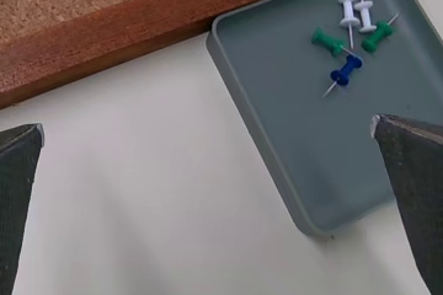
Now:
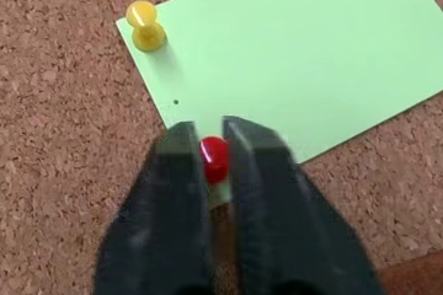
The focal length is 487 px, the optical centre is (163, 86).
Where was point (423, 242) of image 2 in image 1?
[68, 17]
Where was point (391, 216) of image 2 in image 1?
[51, 5]
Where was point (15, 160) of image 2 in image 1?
out of view
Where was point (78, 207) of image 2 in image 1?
out of view
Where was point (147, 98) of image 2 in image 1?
out of view
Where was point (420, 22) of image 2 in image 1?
out of view
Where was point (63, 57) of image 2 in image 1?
out of view
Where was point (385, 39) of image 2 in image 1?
out of view
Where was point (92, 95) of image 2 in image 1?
out of view
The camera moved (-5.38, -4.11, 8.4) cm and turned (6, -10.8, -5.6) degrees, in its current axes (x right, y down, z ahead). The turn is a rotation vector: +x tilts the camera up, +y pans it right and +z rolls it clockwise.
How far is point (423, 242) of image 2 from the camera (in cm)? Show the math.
Same point in image 1: (68, 17)
Lens distortion: small
Without the rotation = (68, 17) rotated by (-6, 10.8, 5.6) degrees = (166, 65)
Disparity in x = 166 − 423 = -257 px
Pixels from centre = 166 − 163 = 3 px
Depth = (focal length × move right − pixels from centre × move ahead) / disparity = (487 × (-5.38) − 3 × 8.4) / (-257) = (-2620.06 − 25.2) / (-257) = -2645.26 / (-257) = 10.3 cm
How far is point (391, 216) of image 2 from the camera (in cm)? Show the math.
Same point in image 1: (51, 5)
Lens distortion: small
Without the rotation = (51, 5) rotated by (-6, 10.8, 5.6) degrees = (151, 52)
Disparity in x = 151 − 391 = -240 px
Pixels from centre = 151 − 163 = -12 px
Depth = (focal length × move right − pixels from centre × move ahead) / disparity = (487 × (-5.38) − (-12) × 8.4) / (-240) = (-2620.06 − (-100.8)) / (-240) = -2519.26 / (-240) = 10.5 cm
